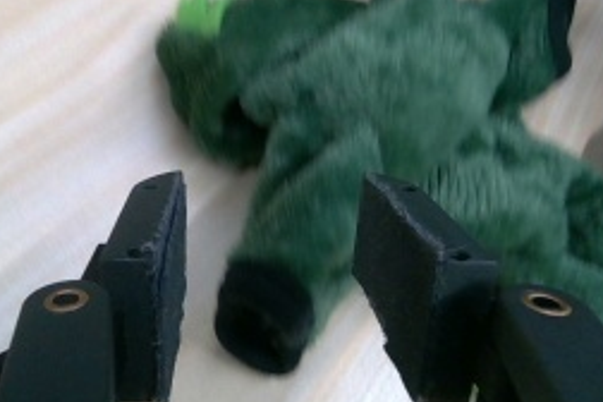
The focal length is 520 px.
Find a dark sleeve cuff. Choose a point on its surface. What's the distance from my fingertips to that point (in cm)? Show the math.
Where the fingertips would meet: at (271, 216), depth ≈ 11.4 cm
Dark sleeve cuff: at (264, 314), depth ≈ 14.1 cm
Ahead = object depth - fingertip depth = 14.1 - 11.4 = 2.7 cm
Right of the fingertips ≈ 0.0 cm
Down from the fingertips ≈ 2.8 cm
Distance = √(ahead² + right² + down²) = √(2.7² + 0.0² + 2.8²) = 3.9 cm
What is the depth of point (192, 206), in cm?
18.6
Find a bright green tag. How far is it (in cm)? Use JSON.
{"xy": [202, 5], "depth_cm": 23.0}
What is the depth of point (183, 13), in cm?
22.9
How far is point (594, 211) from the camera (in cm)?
18.4
